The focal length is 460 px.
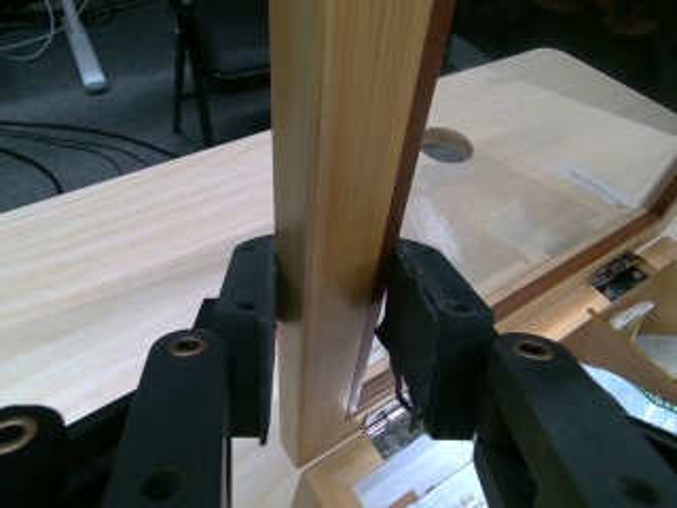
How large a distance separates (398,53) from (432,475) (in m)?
0.151

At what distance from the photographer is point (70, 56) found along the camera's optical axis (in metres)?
1.544

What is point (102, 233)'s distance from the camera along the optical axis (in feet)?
0.987

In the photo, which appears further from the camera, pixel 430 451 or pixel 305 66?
pixel 430 451

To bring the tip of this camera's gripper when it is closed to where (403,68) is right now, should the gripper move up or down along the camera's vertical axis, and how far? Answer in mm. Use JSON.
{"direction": "up", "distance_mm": 34}

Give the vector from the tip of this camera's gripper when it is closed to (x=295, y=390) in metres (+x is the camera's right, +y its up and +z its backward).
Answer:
(-0.011, -0.030, -0.009)

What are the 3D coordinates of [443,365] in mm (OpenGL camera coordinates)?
(17, -19, -79)

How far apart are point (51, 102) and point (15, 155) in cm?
26.4

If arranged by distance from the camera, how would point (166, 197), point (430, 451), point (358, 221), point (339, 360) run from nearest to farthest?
point (358, 221), point (339, 360), point (430, 451), point (166, 197)

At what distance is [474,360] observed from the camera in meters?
0.080

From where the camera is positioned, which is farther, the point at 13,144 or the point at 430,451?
the point at 13,144

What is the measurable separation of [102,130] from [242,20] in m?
0.646

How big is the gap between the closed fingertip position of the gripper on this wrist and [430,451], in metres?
0.096

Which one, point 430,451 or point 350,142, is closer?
point 350,142

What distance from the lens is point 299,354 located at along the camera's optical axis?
104mm

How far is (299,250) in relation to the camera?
0.278 feet

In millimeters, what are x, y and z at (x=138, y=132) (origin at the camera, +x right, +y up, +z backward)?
(-606, 369, -1333)

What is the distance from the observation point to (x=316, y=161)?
0.235 feet

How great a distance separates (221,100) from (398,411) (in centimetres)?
146.3

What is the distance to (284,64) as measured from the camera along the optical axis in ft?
0.220

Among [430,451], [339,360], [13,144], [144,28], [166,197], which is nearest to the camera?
[339,360]

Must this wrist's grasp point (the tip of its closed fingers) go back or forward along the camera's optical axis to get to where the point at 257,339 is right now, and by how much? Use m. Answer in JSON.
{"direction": "back", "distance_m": 0.036}

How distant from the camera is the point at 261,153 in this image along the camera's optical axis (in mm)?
376

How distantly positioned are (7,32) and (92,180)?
37.01 inches

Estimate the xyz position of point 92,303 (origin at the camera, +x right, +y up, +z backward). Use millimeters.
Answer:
(-151, -31, -267)

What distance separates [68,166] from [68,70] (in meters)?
0.509

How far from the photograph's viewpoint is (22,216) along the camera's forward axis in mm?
301
